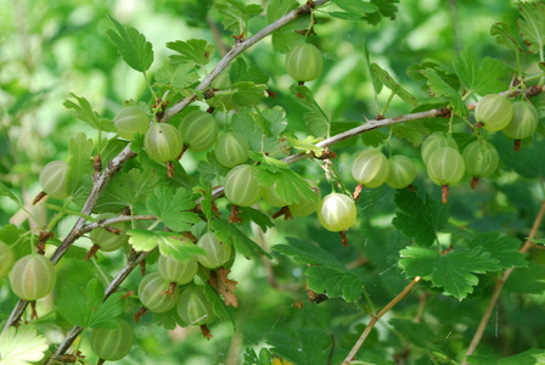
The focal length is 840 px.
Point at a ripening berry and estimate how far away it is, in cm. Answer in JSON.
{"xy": [33, 276], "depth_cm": 29.3}
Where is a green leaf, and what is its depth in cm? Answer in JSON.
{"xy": [449, 268], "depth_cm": 33.9}
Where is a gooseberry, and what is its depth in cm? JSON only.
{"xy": [445, 168], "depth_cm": 32.6}
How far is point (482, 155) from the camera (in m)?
0.35
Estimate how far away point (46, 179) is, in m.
0.32
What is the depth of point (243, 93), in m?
0.32
